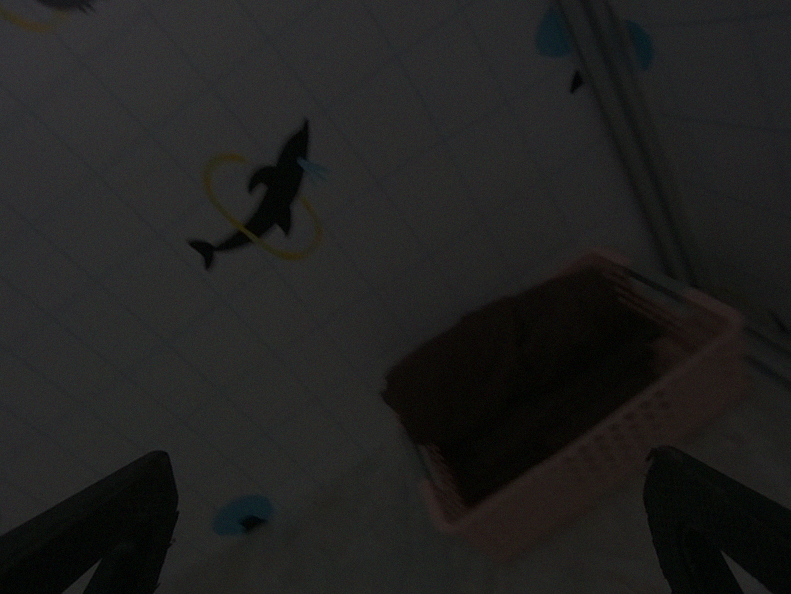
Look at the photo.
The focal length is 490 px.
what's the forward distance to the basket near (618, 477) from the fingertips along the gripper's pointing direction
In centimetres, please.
About 23.9 centimetres, forward only.
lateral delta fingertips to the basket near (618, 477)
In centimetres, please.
Around 18.6 centimetres to the right.
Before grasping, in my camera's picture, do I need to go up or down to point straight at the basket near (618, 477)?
Move the hand down.
